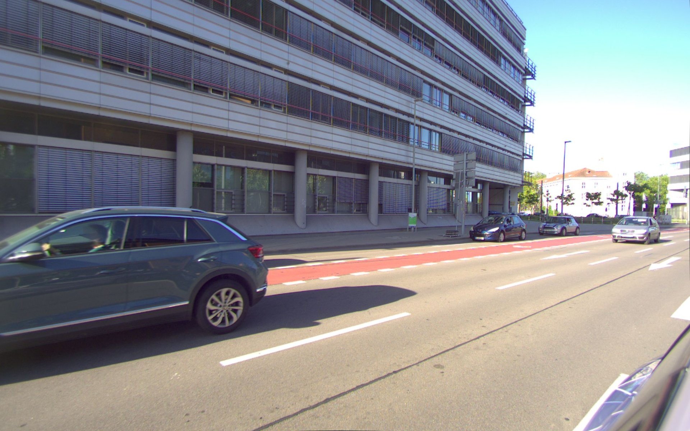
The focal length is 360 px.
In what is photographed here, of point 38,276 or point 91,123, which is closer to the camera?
point 38,276

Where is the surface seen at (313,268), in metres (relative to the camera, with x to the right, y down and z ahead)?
(-0.74, 1.49, 9.71)

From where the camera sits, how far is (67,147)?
12.1 meters

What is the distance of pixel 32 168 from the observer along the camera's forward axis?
38.5 ft

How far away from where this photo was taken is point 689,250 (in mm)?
14930

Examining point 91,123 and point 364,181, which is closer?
point 91,123

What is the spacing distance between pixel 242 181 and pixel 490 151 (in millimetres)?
26171

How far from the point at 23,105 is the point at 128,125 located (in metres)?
2.99

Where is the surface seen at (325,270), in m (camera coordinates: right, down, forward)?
(-0.39, 1.49, 9.28)

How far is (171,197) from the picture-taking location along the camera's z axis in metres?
14.4

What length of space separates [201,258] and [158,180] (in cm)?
1136

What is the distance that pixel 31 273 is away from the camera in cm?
331

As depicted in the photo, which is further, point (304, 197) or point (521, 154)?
point (521, 154)

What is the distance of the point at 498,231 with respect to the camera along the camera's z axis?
1952cm

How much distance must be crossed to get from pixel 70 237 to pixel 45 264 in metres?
0.32

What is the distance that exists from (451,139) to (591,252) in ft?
53.2

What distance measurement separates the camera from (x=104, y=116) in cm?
1259

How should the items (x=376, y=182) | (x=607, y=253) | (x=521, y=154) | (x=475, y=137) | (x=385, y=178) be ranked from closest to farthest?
(x=607, y=253)
(x=376, y=182)
(x=385, y=178)
(x=475, y=137)
(x=521, y=154)

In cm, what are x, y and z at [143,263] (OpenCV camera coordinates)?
(-216, 55, 391)

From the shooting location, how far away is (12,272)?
3273mm

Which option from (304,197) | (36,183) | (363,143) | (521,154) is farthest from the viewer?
(521,154)

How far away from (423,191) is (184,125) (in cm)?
1810

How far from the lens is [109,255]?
12.3 feet
